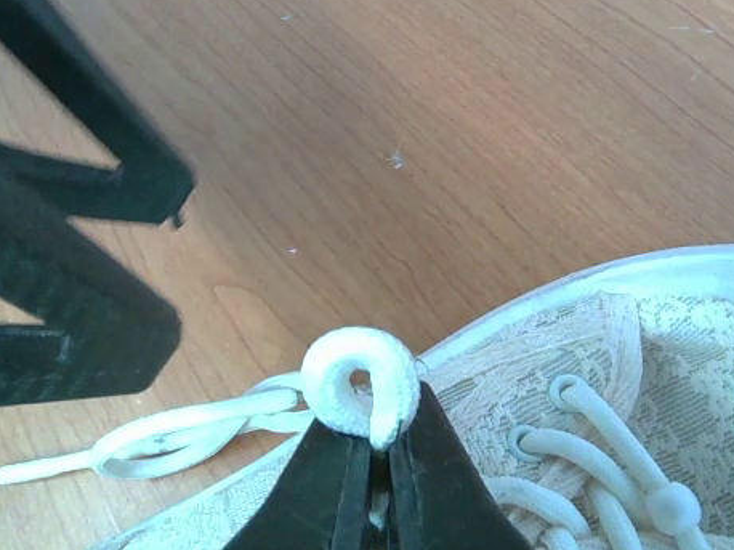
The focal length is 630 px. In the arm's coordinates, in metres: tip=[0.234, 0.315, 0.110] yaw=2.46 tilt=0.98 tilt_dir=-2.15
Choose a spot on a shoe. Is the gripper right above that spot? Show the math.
Shoe: pixel (588, 403)
Where the gripper would land: (377, 417)
Offset right in the picture ≈ 0.039 m
Offset up in the picture ≈ 0.011 m
Picture right, in the arm's axes = (cos(yaw), sin(yaw)) = (cos(2.46), sin(2.46)) = (-0.777, 0.630)
Picture up, in the arm's axes = (-sin(yaw), cos(yaw)) = (-0.630, -0.777)
Move = offset right · picture right + offset up · picture up = 0.039 · (-0.777, 0.630) + 0.011 · (-0.630, -0.777) = (-0.037, 0.016) m
New position = tip + move = (0.234, 0.315) + (-0.037, 0.016) = (0.197, 0.331) m
Distance to move = √((-0.037)² + 0.016²) = 0.040 m
Lined up (within 0.02 m)? 0.040 ≥ 0.02, so no
